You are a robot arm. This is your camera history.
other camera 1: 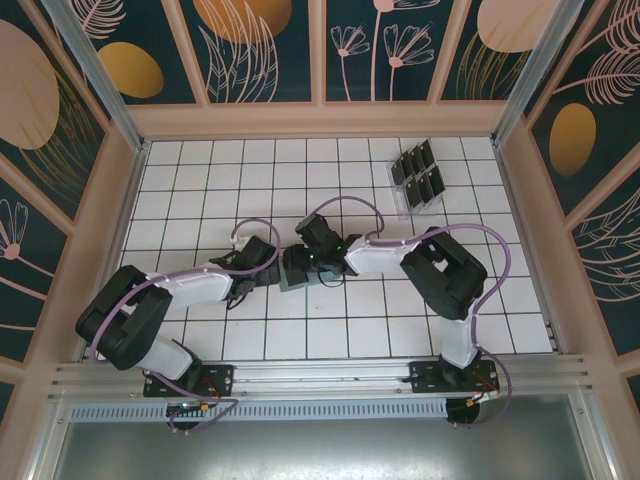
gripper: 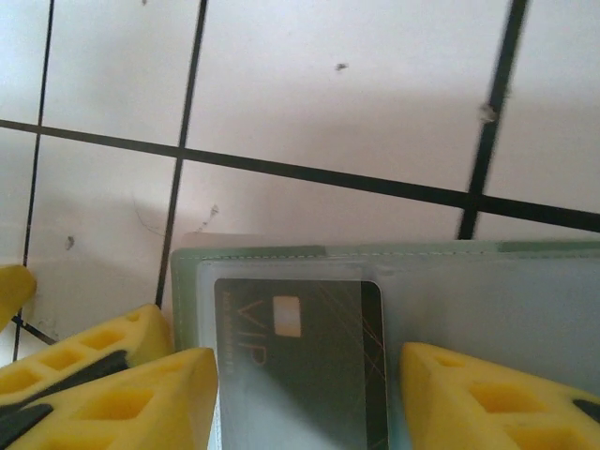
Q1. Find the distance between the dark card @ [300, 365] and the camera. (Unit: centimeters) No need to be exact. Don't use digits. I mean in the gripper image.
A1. eleven centimetres

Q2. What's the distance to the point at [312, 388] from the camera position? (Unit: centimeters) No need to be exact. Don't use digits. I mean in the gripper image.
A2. ten centimetres

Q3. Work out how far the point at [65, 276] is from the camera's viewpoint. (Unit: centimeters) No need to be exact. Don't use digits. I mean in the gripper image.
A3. seventeen centimetres

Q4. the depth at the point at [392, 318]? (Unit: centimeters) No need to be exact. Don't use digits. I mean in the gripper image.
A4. ten centimetres

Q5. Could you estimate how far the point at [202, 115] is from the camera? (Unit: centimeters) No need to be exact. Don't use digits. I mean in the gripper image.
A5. thirteen centimetres

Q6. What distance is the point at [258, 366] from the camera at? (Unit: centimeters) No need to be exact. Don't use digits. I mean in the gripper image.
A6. eleven centimetres

